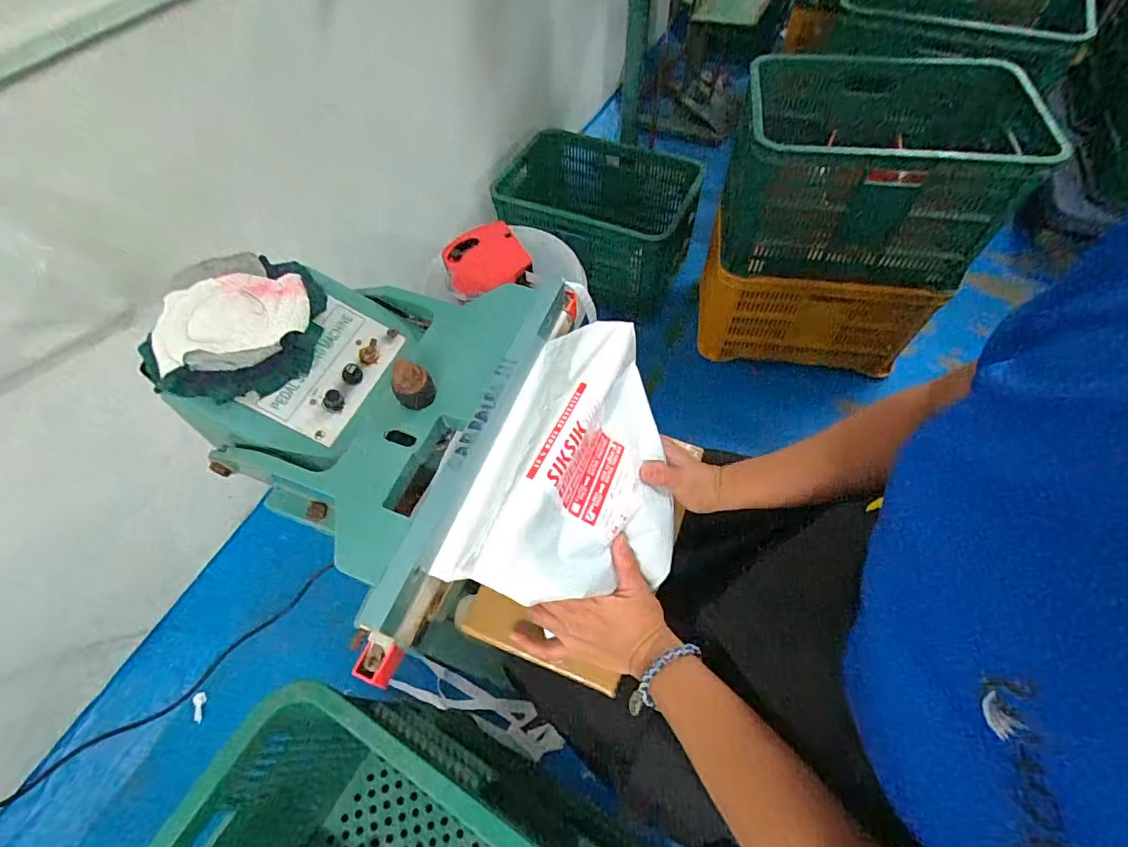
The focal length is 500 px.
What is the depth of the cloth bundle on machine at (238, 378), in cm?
44.8
